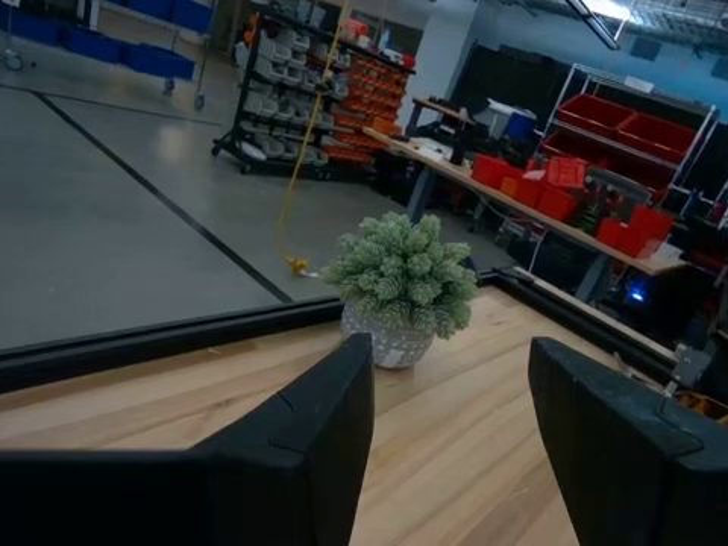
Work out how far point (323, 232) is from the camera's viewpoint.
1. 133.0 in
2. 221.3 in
1
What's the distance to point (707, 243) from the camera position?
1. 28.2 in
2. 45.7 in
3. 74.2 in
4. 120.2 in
4
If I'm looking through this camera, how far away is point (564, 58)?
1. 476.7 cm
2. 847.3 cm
1
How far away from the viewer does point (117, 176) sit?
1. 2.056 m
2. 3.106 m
2
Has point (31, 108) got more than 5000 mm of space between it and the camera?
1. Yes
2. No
2
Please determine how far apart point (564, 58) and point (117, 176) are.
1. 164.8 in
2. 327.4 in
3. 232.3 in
1
